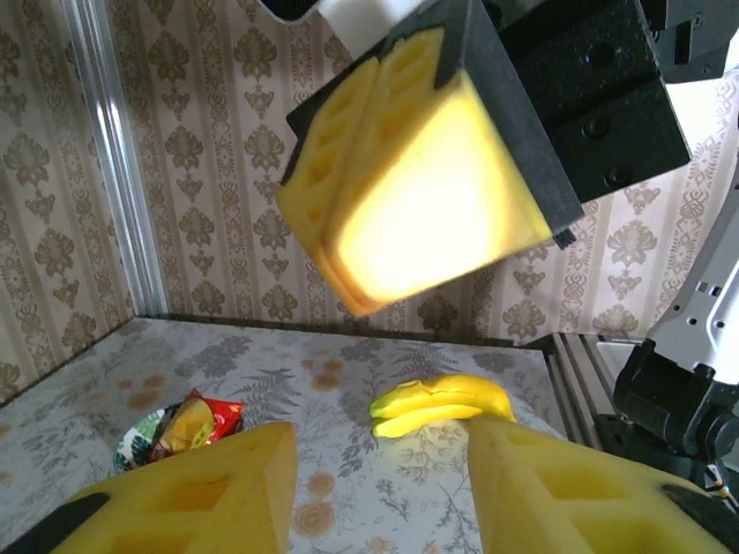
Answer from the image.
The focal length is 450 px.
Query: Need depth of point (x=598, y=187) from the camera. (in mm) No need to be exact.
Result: 122mm
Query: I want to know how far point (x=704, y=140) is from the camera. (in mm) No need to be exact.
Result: 593mm
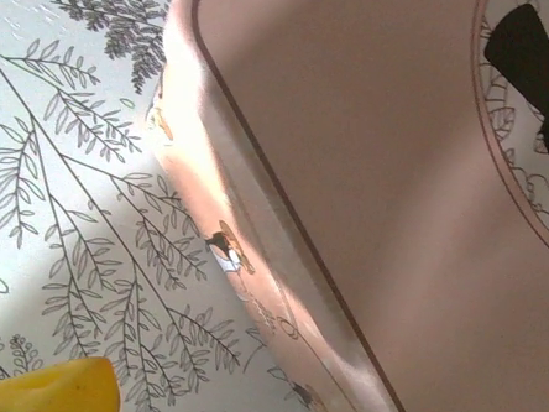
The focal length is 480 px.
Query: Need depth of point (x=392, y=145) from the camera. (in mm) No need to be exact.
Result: 111mm
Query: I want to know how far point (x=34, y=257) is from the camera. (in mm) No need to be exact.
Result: 161mm
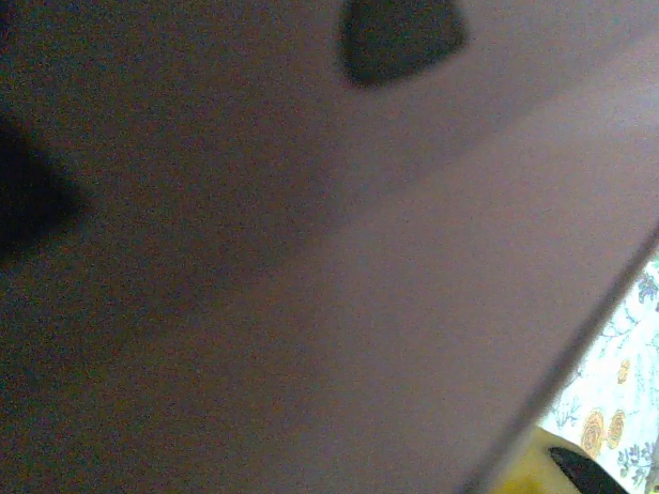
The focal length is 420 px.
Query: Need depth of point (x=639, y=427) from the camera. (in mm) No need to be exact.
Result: 301mm
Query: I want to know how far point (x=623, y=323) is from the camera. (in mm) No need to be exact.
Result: 263mm
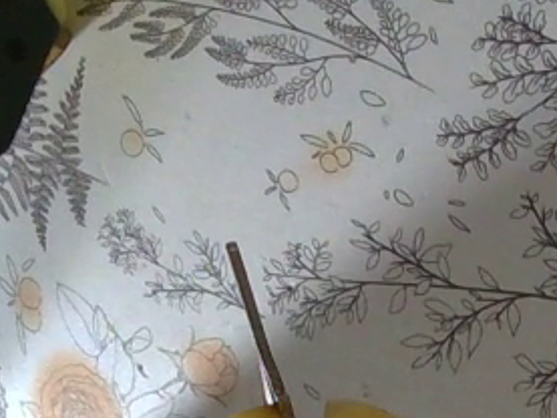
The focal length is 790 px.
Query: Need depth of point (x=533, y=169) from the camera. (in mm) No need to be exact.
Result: 162mm
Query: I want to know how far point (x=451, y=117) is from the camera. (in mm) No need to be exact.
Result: 170mm
